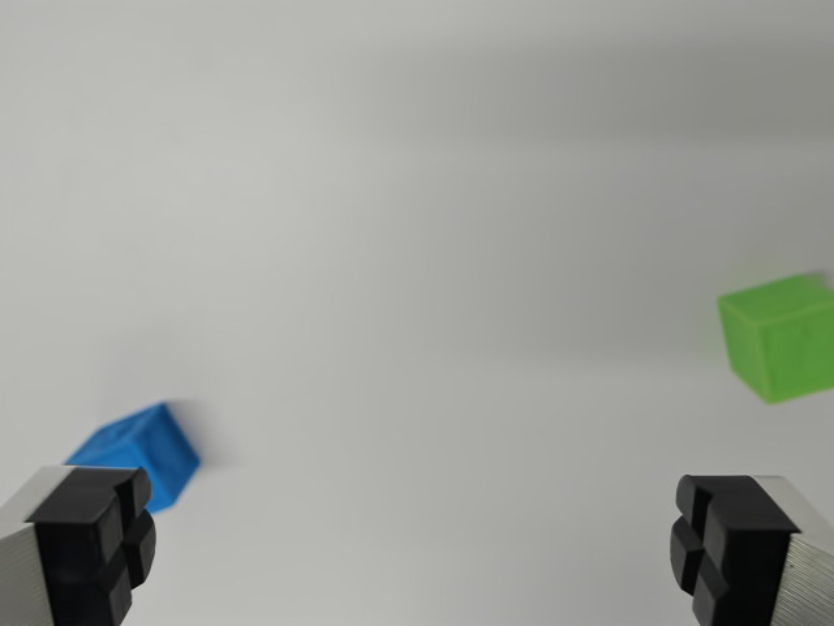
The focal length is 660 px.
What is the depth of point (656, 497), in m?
0.471
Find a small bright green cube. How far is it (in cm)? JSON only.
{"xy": [781, 337], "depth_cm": 38.0}
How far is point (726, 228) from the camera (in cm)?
41.3
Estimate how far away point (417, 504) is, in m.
0.477
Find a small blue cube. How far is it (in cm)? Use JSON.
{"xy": [141, 450], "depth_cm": 40.8}
